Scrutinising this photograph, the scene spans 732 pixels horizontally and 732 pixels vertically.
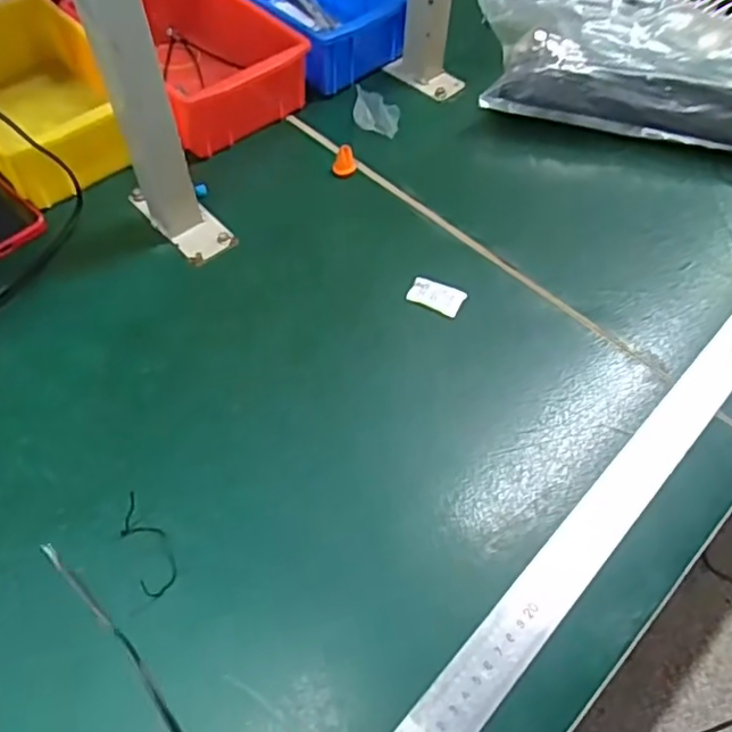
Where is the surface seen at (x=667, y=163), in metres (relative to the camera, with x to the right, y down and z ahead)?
(0.277, -0.186, 0.610)

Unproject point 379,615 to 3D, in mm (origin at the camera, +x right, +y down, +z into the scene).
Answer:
(7, 141, 379)

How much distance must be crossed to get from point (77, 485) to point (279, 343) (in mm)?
160

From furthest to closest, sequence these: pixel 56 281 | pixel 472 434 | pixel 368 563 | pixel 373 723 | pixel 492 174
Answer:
pixel 492 174 > pixel 56 281 > pixel 472 434 > pixel 368 563 > pixel 373 723

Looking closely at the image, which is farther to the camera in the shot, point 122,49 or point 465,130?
point 465,130

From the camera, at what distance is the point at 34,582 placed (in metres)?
0.385

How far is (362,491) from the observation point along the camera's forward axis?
419 mm

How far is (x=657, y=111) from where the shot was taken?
0.587 metres

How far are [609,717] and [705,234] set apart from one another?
807 millimetres

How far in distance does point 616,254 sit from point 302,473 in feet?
1.016

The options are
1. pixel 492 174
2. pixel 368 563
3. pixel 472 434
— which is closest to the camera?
pixel 368 563

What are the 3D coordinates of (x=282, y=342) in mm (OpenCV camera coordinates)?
(-60, -17, 487)

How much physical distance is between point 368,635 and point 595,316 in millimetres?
285

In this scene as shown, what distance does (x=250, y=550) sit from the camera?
40.2cm

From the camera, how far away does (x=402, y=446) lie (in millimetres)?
436

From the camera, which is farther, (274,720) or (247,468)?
(247,468)

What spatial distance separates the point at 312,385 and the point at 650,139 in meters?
0.393

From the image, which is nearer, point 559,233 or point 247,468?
point 247,468

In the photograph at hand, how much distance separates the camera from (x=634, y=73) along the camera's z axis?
0.590m

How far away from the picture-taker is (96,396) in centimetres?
45.5

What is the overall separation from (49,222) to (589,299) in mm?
425

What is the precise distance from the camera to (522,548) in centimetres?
39.5

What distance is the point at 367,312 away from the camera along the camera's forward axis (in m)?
0.501
